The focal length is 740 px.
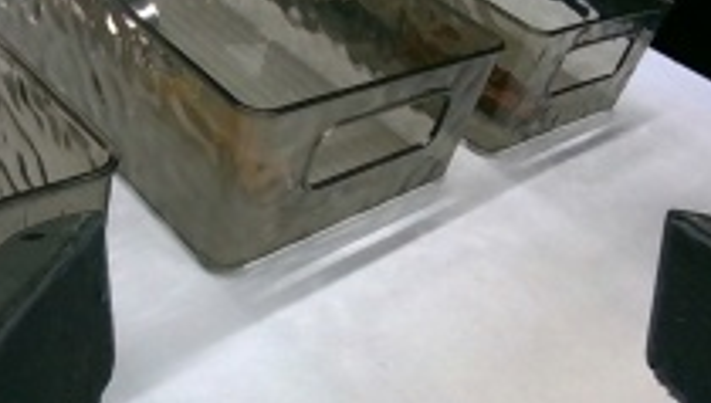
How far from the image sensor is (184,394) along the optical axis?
0.237 meters

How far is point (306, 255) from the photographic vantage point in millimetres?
304

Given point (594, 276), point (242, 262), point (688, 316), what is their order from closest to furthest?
point (688, 316) → point (242, 262) → point (594, 276)

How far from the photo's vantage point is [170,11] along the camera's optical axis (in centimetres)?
43.6

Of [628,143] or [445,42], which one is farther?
[628,143]

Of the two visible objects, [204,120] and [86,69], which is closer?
[204,120]

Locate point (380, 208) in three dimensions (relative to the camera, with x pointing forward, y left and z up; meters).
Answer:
(0.343, -0.011, -0.003)

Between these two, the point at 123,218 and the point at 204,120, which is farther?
the point at 123,218

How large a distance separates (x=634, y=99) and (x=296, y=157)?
334 millimetres

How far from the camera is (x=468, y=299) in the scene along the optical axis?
311 millimetres

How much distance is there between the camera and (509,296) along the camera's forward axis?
1.047ft

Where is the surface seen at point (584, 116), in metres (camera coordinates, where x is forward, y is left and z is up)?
(0.466, -0.143, 0.053)

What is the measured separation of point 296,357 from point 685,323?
187 millimetres

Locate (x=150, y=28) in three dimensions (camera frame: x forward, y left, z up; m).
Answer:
(0.260, 0.074, 0.062)

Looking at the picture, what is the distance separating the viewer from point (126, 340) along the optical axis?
247mm

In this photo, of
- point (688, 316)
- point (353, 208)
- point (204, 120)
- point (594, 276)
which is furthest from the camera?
point (594, 276)

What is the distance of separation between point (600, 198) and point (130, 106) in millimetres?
254

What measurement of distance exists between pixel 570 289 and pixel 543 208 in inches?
2.30

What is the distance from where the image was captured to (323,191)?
11.63 inches

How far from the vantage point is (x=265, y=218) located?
27.7cm

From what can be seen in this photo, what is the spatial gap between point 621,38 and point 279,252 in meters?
0.248

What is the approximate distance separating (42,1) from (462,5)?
0.667 feet

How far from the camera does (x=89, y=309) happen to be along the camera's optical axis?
0.092 m
